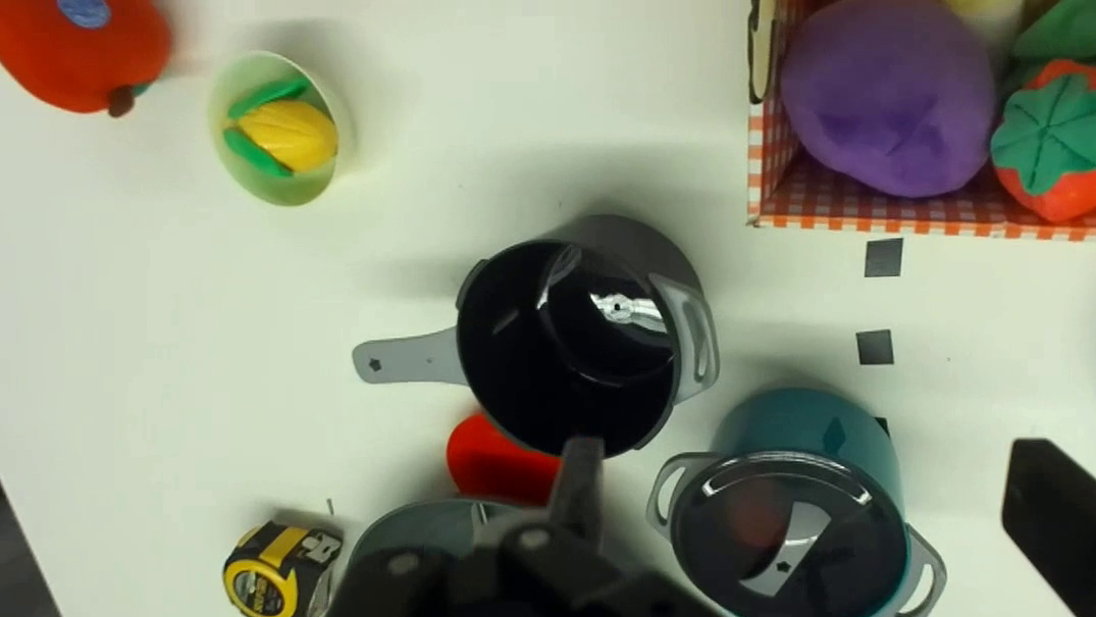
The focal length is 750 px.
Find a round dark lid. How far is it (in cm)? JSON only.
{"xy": [739, 546], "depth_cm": 37.1}
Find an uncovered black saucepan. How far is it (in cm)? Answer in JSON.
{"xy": [556, 348], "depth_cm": 43.3}
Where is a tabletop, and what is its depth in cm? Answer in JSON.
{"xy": [164, 316], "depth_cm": 52.0}
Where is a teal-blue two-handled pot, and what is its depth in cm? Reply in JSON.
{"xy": [790, 421], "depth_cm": 37.4}
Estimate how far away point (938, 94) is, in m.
0.255
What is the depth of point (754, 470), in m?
0.345
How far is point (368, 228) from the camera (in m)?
0.452
